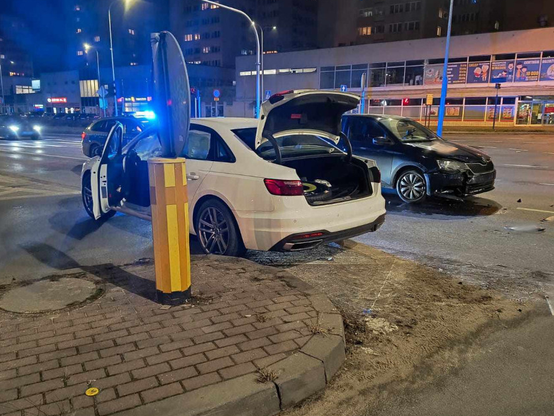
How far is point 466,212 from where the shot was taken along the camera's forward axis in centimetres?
879

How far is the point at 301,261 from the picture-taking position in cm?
585

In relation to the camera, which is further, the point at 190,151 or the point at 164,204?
the point at 190,151

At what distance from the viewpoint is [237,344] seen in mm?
3451

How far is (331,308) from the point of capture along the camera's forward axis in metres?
4.14

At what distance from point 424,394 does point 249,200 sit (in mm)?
2790

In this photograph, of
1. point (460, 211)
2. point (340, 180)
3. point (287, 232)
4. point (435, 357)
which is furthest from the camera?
point (460, 211)

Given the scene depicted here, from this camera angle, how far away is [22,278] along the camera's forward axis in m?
5.21

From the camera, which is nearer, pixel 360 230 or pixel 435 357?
pixel 435 357

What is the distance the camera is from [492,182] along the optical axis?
30.3 feet

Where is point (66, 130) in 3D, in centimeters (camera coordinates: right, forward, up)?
(-2055, 4380, 757)

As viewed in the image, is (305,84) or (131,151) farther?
(305,84)

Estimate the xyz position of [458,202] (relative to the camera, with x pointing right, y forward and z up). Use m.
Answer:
(3.87, 9.79, 0.12)

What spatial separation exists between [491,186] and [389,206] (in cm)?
204

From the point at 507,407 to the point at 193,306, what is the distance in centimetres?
257

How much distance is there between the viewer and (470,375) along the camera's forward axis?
339cm

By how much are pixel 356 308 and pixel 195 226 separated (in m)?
2.52

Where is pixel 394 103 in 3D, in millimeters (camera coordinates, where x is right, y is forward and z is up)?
(14107, 55155, 12495)

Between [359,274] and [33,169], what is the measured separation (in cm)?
1295

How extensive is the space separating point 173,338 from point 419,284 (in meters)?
2.87

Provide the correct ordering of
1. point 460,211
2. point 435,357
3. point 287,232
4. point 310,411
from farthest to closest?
point 460,211, point 287,232, point 435,357, point 310,411

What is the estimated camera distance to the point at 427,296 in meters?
4.78

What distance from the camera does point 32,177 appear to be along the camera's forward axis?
12942mm
